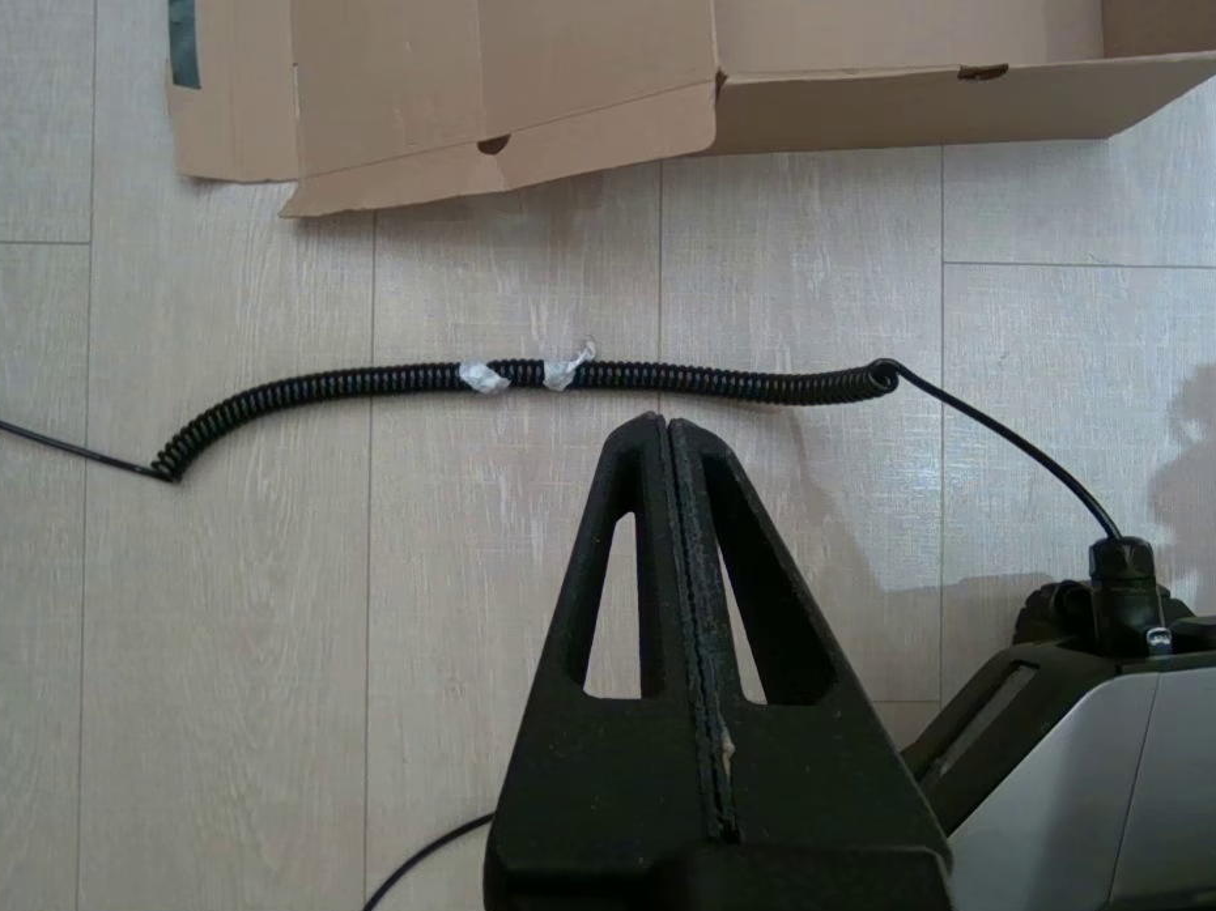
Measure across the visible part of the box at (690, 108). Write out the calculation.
Real size ≈ 70.5 cm
Edge pixels: (169, 108), (1159, 108)
Size in the image = 1159 - 169 = 990 px
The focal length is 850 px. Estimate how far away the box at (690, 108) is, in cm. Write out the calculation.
Distance = focal length · real size / size in the image = 850 · 70.5 / 990 = 60.5 cm
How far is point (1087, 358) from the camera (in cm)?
63.0
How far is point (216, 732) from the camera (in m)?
0.624
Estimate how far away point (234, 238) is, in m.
0.629
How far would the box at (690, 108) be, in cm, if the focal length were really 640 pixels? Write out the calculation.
Distance = focal length · real size / size in the image = 640 · 70.5 / 990 = 45.6 cm
